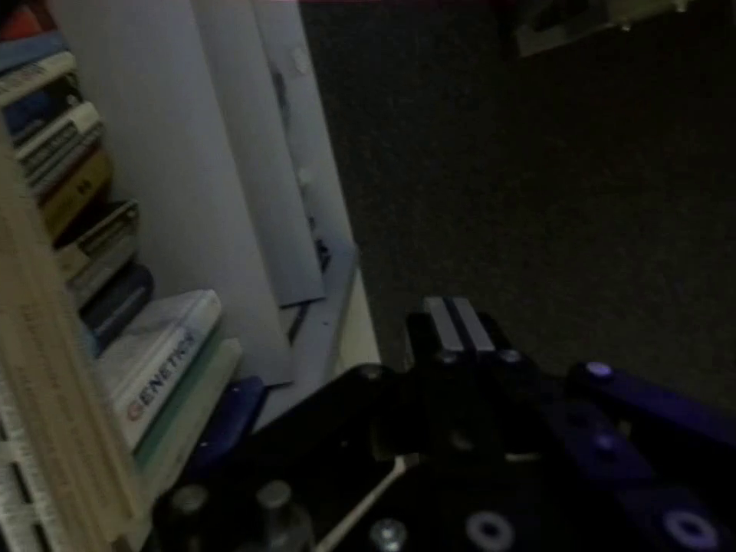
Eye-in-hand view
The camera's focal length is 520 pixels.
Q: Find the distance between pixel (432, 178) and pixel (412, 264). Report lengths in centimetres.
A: 23.2cm
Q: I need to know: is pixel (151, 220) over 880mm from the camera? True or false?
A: False
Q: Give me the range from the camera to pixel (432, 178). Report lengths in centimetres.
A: 135.1cm
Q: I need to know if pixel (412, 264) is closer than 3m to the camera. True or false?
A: True
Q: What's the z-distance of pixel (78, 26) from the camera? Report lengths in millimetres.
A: 531mm
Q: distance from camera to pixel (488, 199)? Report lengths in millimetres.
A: 1362mm
